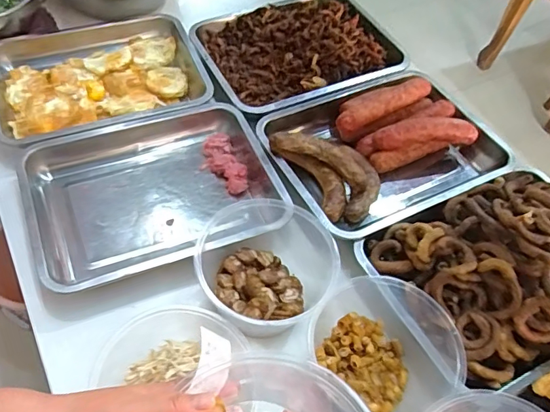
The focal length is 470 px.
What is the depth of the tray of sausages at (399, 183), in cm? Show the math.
Edges: (256, 125), (510, 162)
Physical span: about 41.3 cm
Apparent span = sqrt((510 - 256)^2 + (162 - 125)^2) = 257 px
Distance from the camera = focal length * physical span / apparent span = 470 * 41.3 / 257 = 75.5 cm
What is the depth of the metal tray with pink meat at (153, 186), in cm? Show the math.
Edges: (27, 231), (274, 169)
Physical span: about 37.6 cm
Apparent span = sqrt((274 - 27)^2 + (231 - 169)^2) = 255 px
Distance from the camera = focal length * physical span / apparent span = 470 * 37.6 / 255 = 69.3 cm
